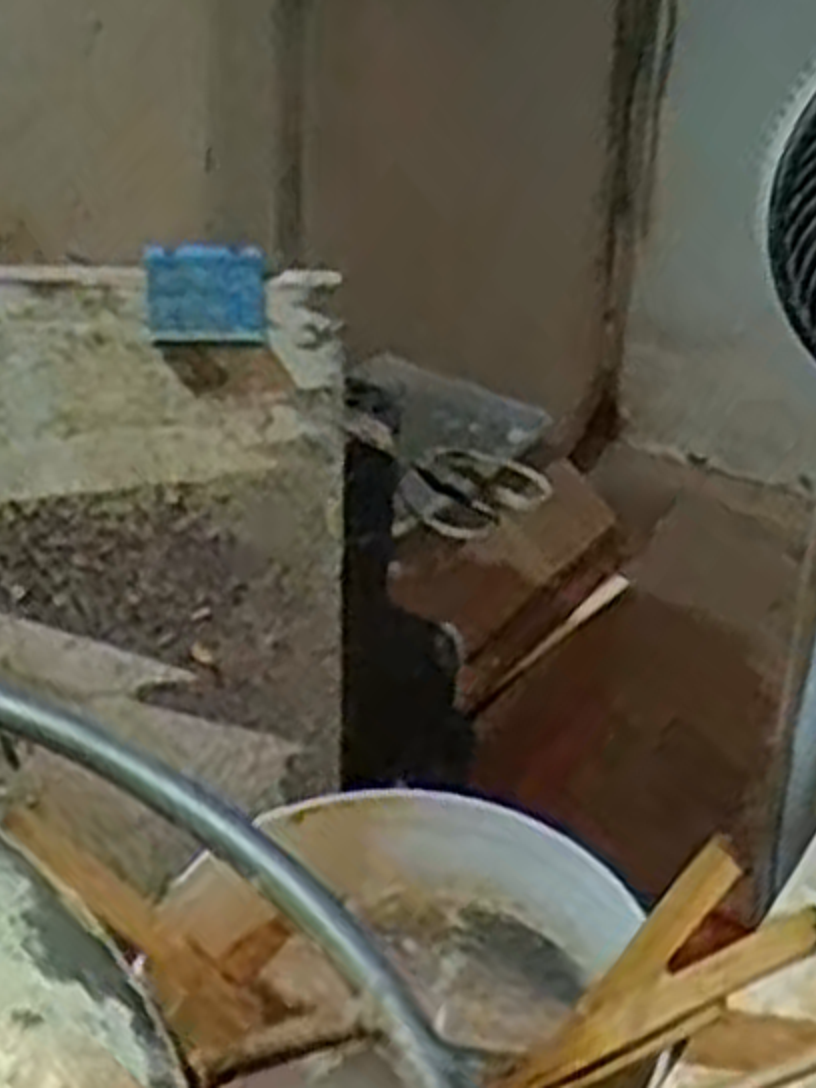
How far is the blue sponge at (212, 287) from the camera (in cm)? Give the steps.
Edges: (144, 295), (266, 295)
True span ~ 7.1 cm
Span in the image = 266 - 144 = 122 px
Focal length ~ 1490 px
Depth = focal length * true span / span in the image = 1490 * 7.1 / 122 = 86.7 cm
